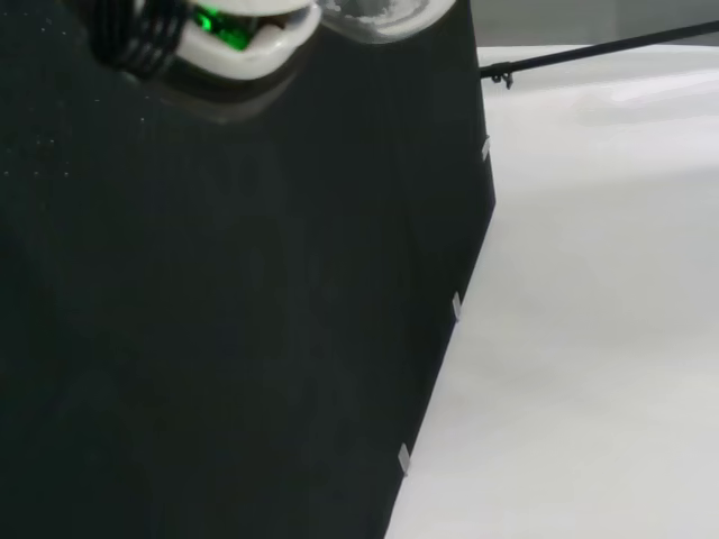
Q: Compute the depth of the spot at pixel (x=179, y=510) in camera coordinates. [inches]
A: 17.7 in
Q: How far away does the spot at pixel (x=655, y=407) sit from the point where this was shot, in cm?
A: 85.4 cm
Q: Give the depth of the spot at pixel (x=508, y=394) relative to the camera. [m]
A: 0.909 m
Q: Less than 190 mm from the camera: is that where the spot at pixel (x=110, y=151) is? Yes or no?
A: No
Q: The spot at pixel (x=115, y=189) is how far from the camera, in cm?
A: 37.6 cm
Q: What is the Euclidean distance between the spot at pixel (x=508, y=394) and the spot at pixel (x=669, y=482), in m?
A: 0.212 m
